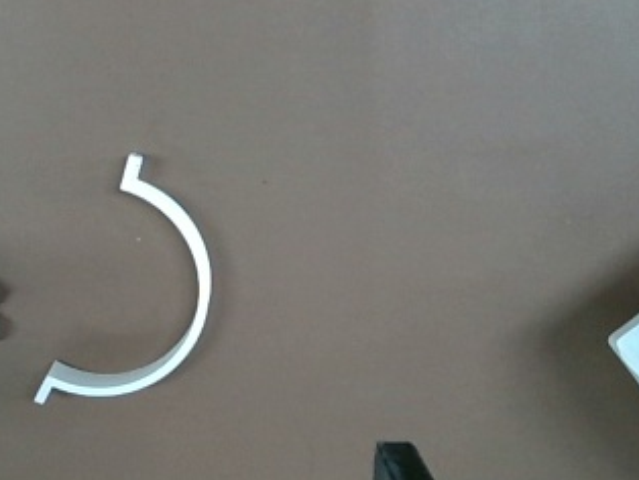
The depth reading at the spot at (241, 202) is 22.3 inches.
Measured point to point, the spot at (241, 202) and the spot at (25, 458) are 10.1 inches apart.
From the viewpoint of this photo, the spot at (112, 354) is 22.7 inches away.
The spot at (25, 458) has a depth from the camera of 23.1 inches.
